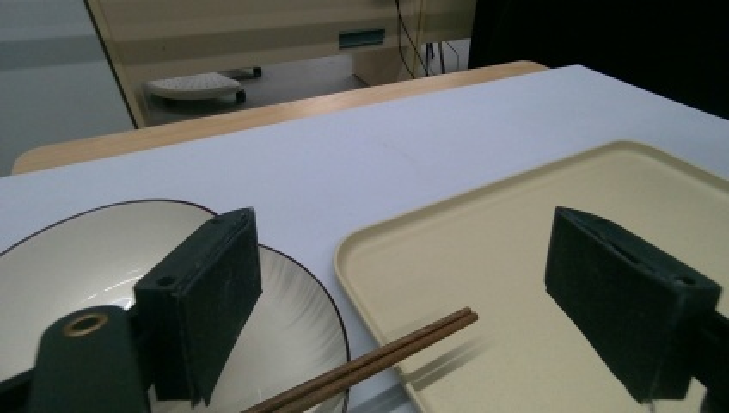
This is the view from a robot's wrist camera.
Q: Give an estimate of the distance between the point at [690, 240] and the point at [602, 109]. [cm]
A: 26.5 centimeters
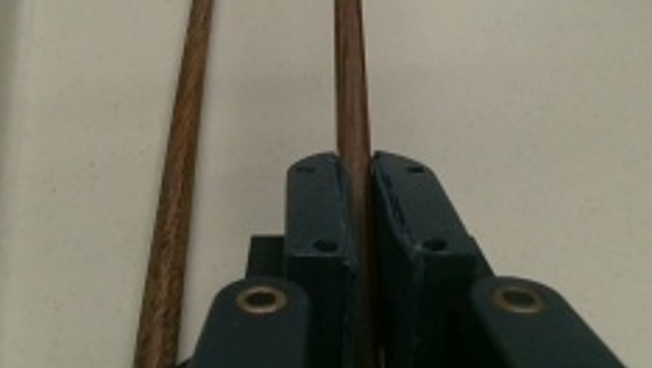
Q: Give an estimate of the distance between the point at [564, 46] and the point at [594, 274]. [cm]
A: 7.2 centimeters
